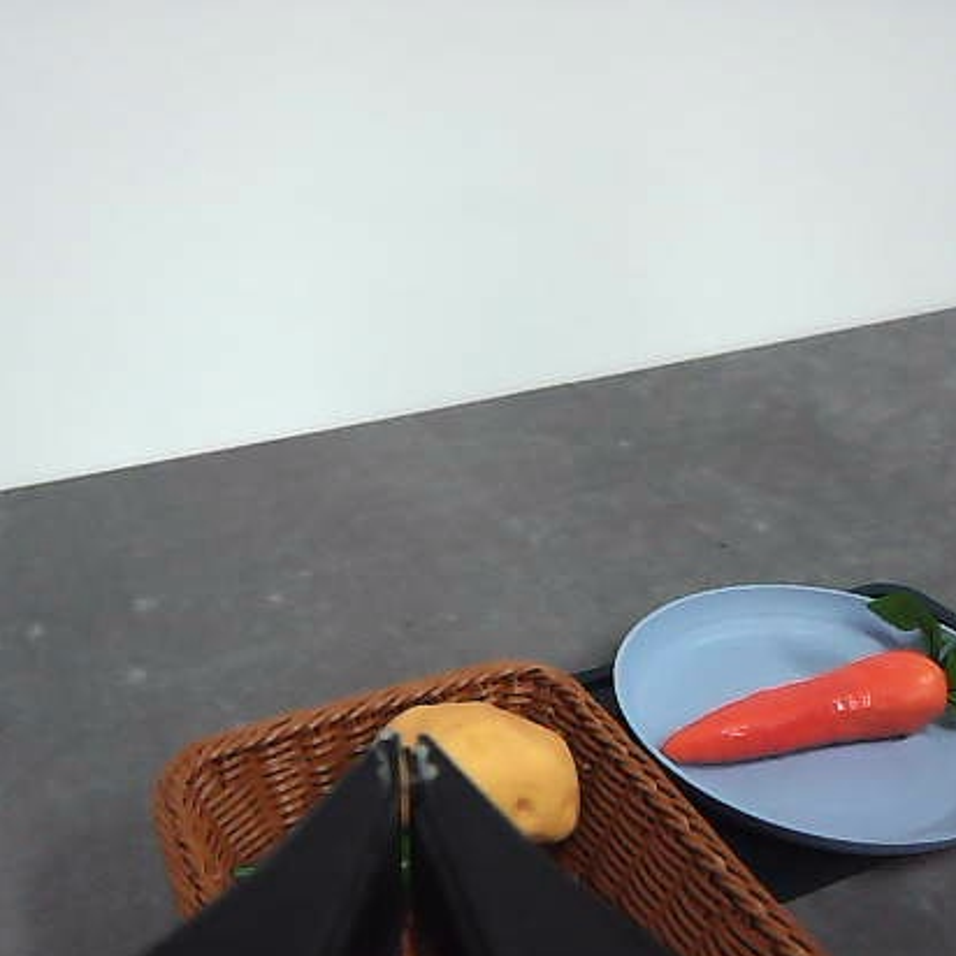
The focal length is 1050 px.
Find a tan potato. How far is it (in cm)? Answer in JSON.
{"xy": [518, 764], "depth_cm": 43.3}
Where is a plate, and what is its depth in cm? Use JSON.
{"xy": [926, 790], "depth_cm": 49.5}
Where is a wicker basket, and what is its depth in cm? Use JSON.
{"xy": [230, 794], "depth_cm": 45.3}
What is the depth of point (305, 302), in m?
0.813
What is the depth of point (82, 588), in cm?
67.3
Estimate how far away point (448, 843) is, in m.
0.100
